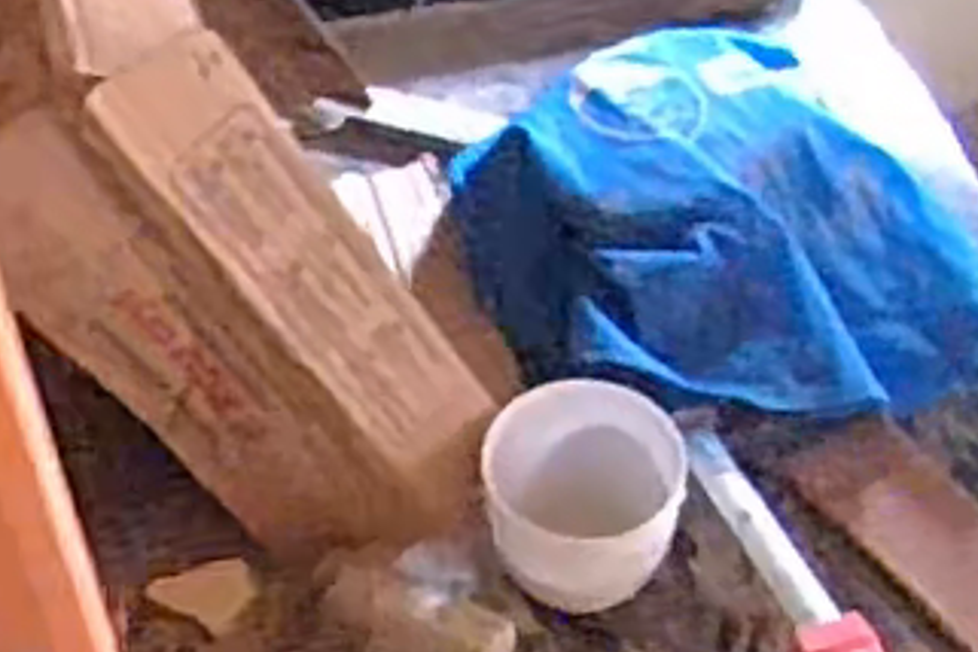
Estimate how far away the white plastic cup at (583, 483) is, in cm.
82.9
